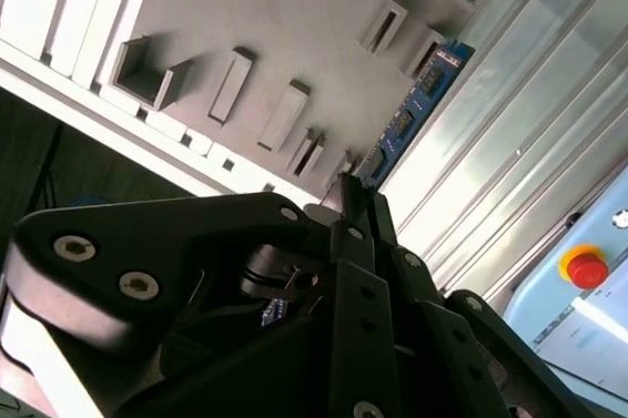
the red button width, estimated: 27 millimetres.
